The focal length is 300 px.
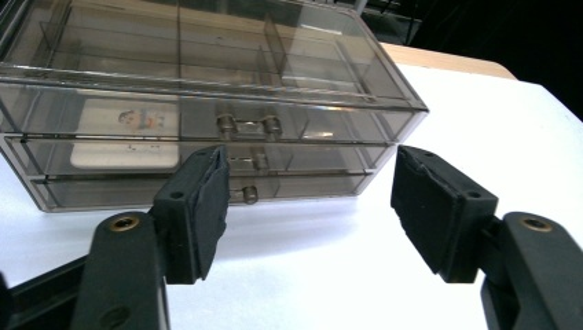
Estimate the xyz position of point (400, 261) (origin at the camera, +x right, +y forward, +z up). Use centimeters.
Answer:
(8.8, 23.9, -7.8)

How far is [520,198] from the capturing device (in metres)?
0.335

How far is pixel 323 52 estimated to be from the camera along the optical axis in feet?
0.842

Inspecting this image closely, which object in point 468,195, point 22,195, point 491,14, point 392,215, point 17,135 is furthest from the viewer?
point 491,14

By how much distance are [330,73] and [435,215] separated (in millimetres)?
183

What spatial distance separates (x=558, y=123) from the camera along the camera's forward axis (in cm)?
48.7

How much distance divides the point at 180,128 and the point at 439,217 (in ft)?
0.430

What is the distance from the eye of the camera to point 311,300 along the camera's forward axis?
0.662ft

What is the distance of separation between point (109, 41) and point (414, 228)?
215 mm

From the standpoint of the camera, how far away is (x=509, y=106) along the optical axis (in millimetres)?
470

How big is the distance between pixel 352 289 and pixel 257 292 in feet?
0.226

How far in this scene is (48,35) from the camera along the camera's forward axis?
0.172 m

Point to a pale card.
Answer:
(124, 135)

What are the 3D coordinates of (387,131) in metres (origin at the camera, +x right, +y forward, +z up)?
(0.065, 0.203, 0.023)

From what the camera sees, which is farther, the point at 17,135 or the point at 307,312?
the point at 307,312

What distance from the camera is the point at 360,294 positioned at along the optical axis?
0.701ft

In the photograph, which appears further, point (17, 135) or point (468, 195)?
point (17, 135)

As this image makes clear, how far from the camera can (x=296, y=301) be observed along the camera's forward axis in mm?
198
